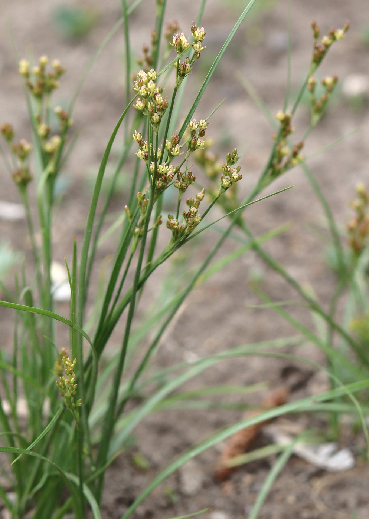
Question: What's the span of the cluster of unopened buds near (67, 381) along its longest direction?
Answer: 2.1 centimetres

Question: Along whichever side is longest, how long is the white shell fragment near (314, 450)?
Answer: 4.4 centimetres

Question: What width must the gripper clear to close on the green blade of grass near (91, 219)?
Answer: 0.2 centimetres

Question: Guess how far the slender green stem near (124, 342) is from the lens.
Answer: 25.0 centimetres

